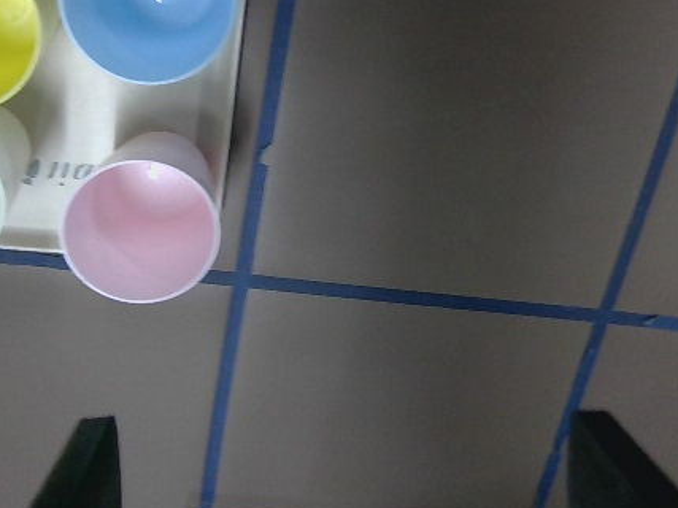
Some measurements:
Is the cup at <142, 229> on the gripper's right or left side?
left
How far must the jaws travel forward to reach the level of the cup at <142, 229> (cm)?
roughly 25.1 centimetres
